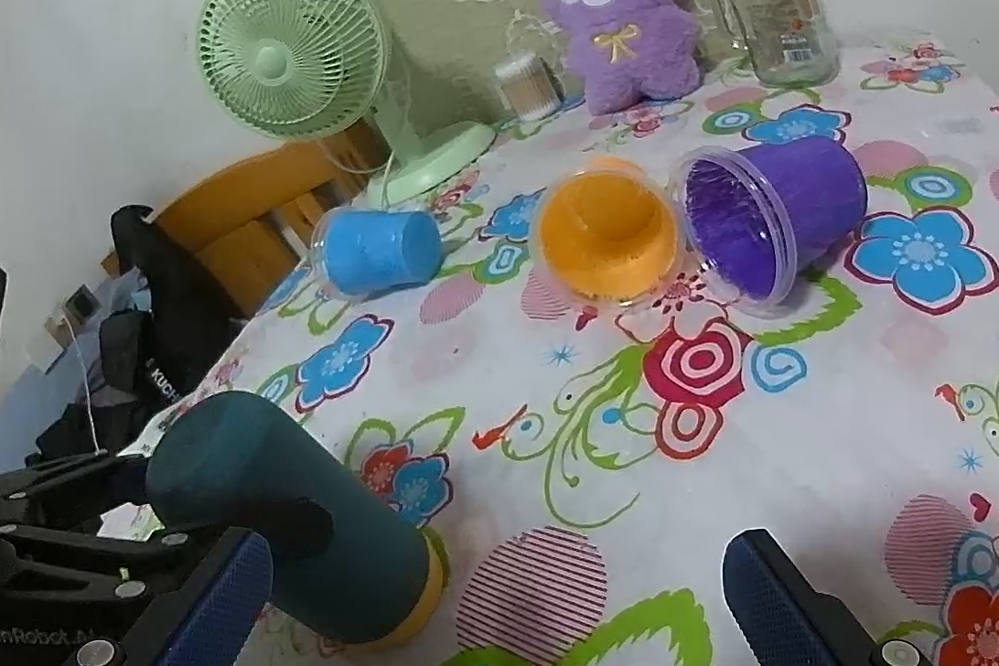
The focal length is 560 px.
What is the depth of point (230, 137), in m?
0.82
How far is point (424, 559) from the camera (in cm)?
20.8
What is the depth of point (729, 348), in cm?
23.0
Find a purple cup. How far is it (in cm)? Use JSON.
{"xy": [777, 234], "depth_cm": 19.6}
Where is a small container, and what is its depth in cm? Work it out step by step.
Position in the image: (365, 251)
Endpoints: (373, 293), (378, 210)
Size in pixels = √((378 - 373)² + (293 - 210)²) = 83 px
Physical size ≈ 6.3 cm
Distance from the camera = focal length · physical size / size in pixels = 560 · 6.3 / 83 = 42.5 cm
